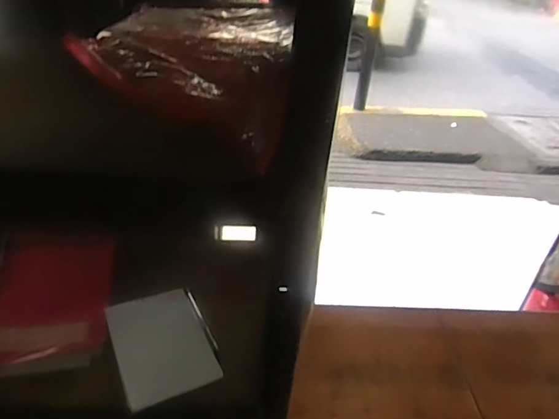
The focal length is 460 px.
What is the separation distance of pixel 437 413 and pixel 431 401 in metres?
0.021

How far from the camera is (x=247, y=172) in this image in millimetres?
313

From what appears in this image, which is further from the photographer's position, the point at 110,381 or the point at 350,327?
the point at 350,327

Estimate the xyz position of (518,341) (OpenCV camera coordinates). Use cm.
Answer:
(45.9, 25.3, 87.6)

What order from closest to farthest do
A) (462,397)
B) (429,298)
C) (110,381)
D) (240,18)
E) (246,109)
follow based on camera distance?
1. (246,109)
2. (240,18)
3. (110,381)
4. (462,397)
5. (429,298)

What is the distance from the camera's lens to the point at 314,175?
1.110ft

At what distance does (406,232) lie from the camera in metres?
2.615

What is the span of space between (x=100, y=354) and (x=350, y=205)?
2199mm

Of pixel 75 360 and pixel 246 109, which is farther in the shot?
pixel 75 360

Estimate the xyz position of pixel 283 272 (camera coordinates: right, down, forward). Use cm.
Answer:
(0.3, 5.5, 39.6)

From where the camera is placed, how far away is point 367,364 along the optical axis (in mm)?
818

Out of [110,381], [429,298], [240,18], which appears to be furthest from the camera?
[429,298]

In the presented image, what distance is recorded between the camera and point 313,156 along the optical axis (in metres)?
0.329

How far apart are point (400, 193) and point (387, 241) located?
1.136ft

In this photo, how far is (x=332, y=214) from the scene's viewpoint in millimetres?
2624

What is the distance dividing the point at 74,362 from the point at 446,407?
59.5cm

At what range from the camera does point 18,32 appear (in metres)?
1.476

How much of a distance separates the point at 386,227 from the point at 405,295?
394 millimetres

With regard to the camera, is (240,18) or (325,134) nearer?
(325,134)

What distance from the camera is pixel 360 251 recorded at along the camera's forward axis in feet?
8.517

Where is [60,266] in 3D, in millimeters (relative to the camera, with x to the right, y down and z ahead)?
(-297, 77, 620)

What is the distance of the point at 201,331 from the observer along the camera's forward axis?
57.1 cm

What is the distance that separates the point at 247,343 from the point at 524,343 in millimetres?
619
